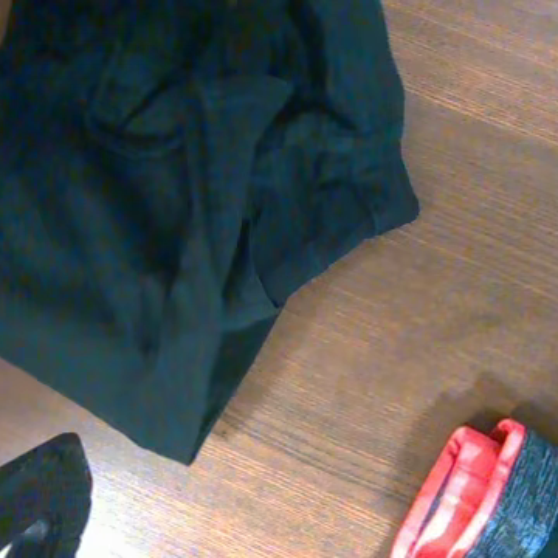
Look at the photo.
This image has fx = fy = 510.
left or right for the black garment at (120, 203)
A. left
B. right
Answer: A
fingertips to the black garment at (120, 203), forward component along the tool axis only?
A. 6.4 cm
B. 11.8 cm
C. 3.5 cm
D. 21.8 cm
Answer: D
